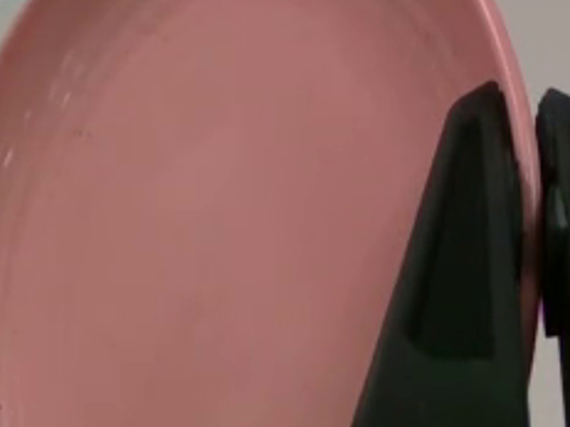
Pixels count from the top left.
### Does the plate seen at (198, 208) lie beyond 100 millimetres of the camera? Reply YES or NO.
YES

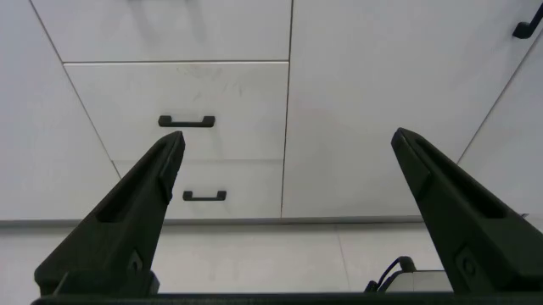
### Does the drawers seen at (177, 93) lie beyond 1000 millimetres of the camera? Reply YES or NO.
NO

